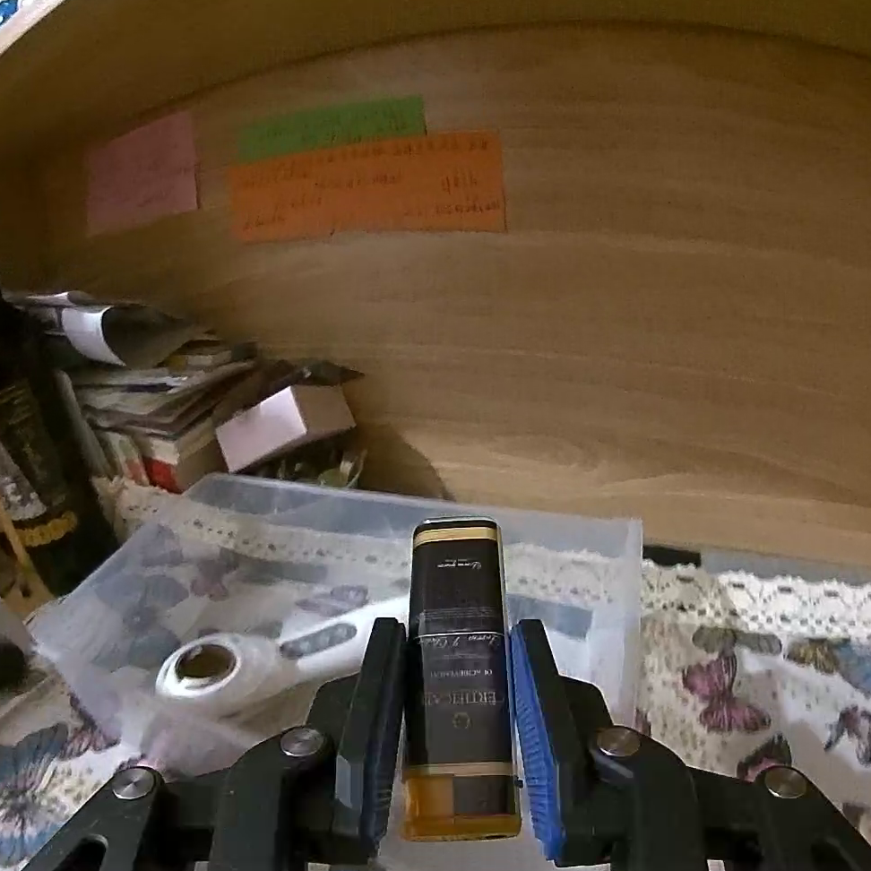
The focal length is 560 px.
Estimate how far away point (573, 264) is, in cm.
30.3
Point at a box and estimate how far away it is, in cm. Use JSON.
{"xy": [295, 417], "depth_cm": 33.5}
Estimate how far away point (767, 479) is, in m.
0.33
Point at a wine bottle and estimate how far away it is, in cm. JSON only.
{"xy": [11, 396], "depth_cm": 26.4}
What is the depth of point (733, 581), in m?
0.29
